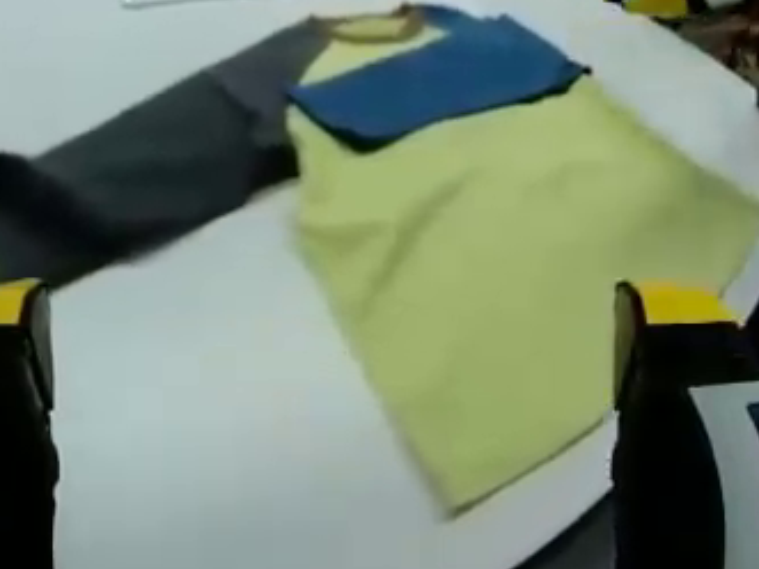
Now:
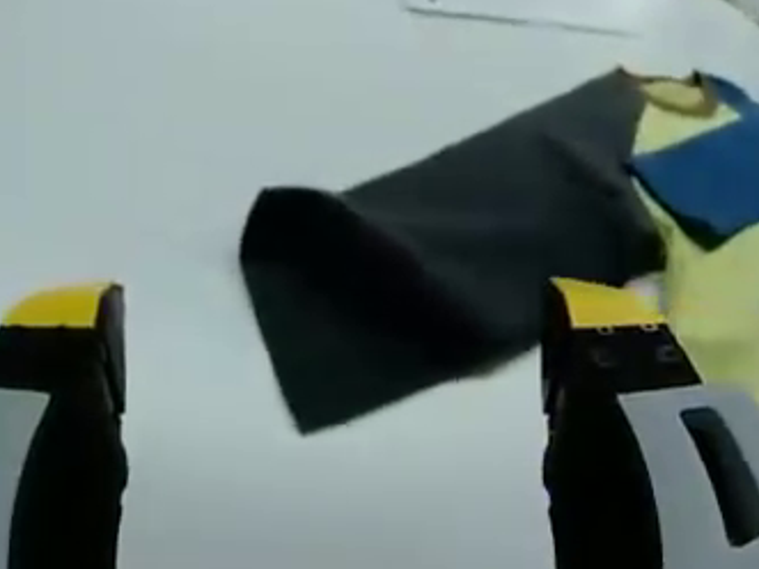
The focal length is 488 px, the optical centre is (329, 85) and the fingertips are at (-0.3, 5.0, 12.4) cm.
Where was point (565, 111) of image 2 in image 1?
[244, 60]
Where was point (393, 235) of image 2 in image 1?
[61, 175]
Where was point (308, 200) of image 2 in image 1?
out of view
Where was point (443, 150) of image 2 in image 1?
[129, 109]
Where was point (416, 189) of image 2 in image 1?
[91, 141]
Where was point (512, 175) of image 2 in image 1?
[176, 119]
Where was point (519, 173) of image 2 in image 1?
[182, 116]
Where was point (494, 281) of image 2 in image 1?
[131, 194]
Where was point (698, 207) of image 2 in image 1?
[358, 119]
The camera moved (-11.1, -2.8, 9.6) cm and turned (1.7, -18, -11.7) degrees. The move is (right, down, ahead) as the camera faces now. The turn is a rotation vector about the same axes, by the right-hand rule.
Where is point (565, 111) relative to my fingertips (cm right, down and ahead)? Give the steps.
In image 1: (244, 60)
Lens distortion: too large to triangulate
Depth ≈ 32.5 cm
Right of the camera ≈ 17.1 cm
Down from the camera ≈ 1.9 cm
Offset = (right, down, depth) - fingertips = (17.1, 1.9, 32.5) - (-0.3, 5.0, 12.4) = (17.4, -3.1, 20.1) cm
Would closing now pinch that exact spot? no
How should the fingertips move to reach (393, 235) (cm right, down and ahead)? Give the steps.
In image 1: (61, 175)
Lens distortion: too large to triangulate
Depth ≈ 20.6 cm
Right of the camera ≈ 2.8 cm
Down from the camera ≈ 6.6 cm
Offset = (right, down, depth) - fingertips = (2.8, 6.6, 20.6) - (-0.3, 5.0, 12.4) = (3.1, 1.6, 8.2) cm
Would closing now pinch that exact spot? no
